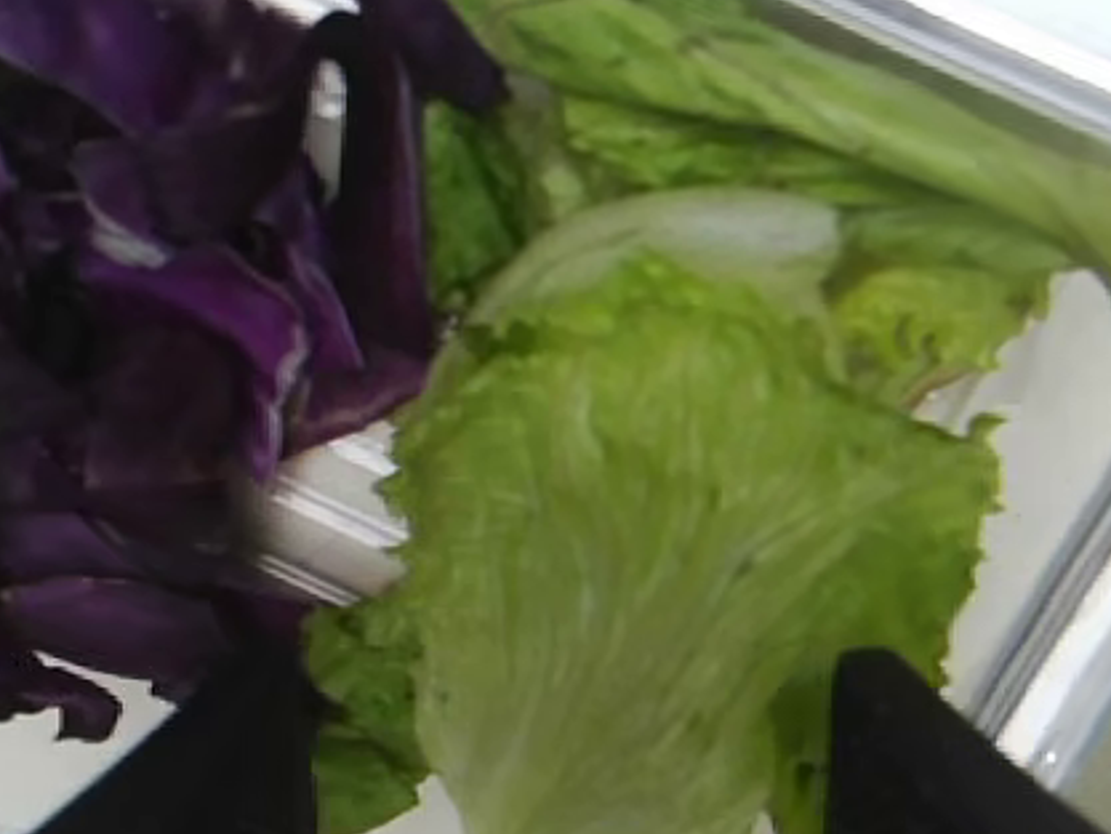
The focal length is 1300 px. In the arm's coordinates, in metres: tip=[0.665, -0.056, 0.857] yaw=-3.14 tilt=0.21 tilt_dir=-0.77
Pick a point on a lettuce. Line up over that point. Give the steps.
Lettuce: pixel (672, 566)
Where the gripper would land: (604, 628)
Error right in the image ≈ 0.007 m
Error up in the image ≈ 0.008 m
Image right, in the arm's axes = (cos(yaw), sin(yaw)) = (cos(-3.14), sin(-3.14)) = (-1.000, -0.002)
Image up, in the arm's axes = (-sin(yaw), cos(yaw)) = (0.002, -1.000)
Move = error right × image right + error up × image up = 0.007 × (-1.000, -0.002) + 0.008 × (0.002, -1.000) = (-0.007, -0.008) m
Target = tip + move = (0.665, -0.056) + (-0.007, -0.008) = (0.658, -0.064) m
Length of the move = √((-0.007)² + (-0.008)²) = 0.011 m
Lined up to begin with (within 0.02 m)? 0.011 < 0.02, so yes
